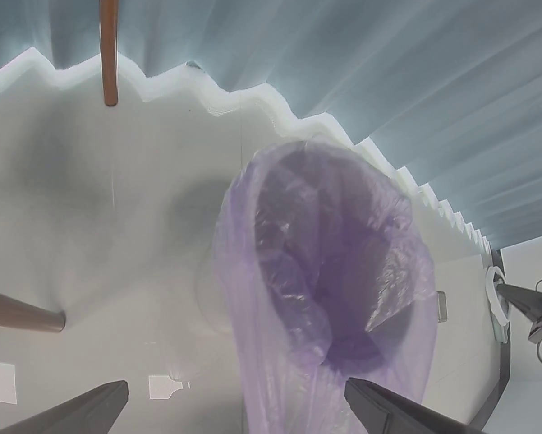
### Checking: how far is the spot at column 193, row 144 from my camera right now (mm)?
457 mm

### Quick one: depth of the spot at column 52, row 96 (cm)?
34.5 cm

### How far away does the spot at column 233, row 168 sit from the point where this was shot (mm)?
483 mm

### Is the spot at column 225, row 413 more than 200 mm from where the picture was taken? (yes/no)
yes

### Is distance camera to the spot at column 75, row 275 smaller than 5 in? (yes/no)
no

